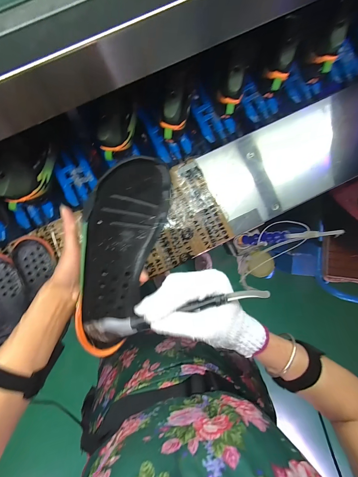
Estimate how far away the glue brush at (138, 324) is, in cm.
27.1
